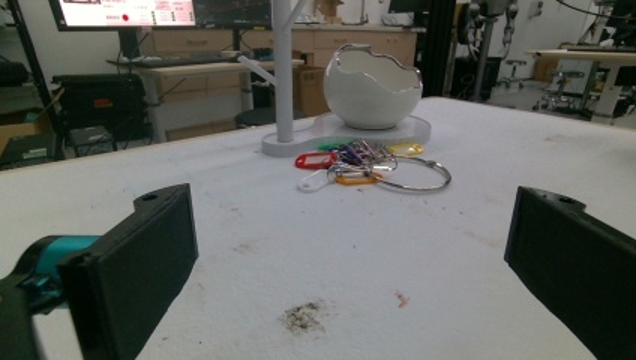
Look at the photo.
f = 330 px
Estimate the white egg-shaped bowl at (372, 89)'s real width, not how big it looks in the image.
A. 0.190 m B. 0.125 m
B
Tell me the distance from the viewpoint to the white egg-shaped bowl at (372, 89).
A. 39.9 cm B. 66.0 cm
A
